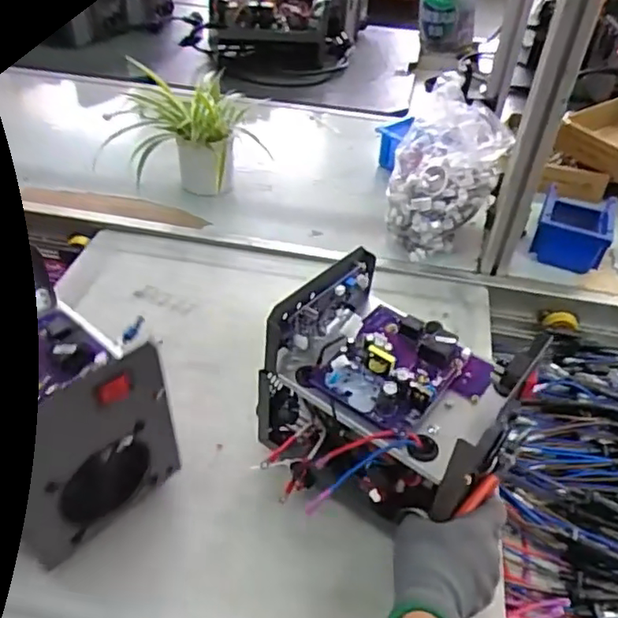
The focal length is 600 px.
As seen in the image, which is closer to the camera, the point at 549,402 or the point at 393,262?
the point at 549,402

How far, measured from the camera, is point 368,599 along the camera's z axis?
548mm

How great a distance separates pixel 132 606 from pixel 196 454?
16.5 centimetres

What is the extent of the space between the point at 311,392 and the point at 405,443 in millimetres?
99

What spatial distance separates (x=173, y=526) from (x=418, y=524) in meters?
0.237

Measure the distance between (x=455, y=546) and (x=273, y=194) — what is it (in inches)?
30.13

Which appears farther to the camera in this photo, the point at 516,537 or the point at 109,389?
the point at 516,537

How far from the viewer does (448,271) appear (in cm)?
93.9

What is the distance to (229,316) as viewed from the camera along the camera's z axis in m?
0.861

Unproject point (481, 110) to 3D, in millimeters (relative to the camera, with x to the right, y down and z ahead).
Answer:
(259, -298, 907)

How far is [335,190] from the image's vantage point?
116.4 cm

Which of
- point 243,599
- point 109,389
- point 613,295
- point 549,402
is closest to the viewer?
point 109,389

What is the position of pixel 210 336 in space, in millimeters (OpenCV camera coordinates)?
(-135, 37, 830)

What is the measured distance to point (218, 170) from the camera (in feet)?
3.443

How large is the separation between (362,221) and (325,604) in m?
0.642

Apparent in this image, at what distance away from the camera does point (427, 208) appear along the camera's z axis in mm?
909

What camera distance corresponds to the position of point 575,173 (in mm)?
1085

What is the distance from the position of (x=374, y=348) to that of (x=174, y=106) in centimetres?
69.3

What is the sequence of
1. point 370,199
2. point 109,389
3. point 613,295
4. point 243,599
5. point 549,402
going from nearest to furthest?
point 109,389 < point 243,599 < point 549,402 < point 613,295 < point 370,199

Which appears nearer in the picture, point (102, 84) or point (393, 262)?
point (393, 262)

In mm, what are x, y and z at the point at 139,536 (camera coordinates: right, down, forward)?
(-163, 219, 580)

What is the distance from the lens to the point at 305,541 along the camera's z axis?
589mm

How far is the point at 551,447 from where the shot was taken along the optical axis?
0.747 meters
